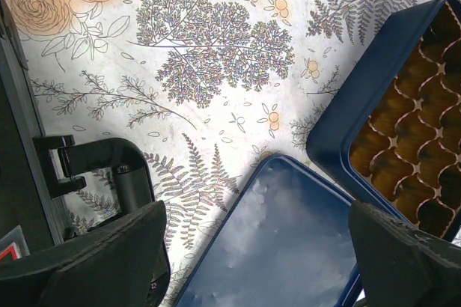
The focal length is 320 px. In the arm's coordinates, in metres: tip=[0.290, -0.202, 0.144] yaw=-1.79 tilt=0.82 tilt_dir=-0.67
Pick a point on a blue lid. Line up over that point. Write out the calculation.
Blue lid: pixel (269, 293)
Where the gripper would land: (192, 169)
Offset right in the picture ≈ 0.075 m
Offset up in the picture ≈ -0.131 m
Picture right, in the arm's axes = (cos(yaw), sin(yaw)) = (cos(-1.79), sin(-1.79)) = (-0.217, -0.976)
Picture up, in the arm's axes = (-sin(yaw), cos(yaw)) = (0.976, -0.217)
Move = offset right · picture right + offset up · picture up = 0.075 · (-0.217, -0.976) + (-0.131) · (0.976, -0.217) = (-0.144, -0.045) m
Goal = tip + move = (0.290, -0.202) + (-0.144, -0.045) = (0.146, -0.247) m
Length of the move = √((-0.144)² + (-0.045)²) = 0.151 m
Already lined up (within 0.02 m)? 0.151 ≥ 0.02, so no
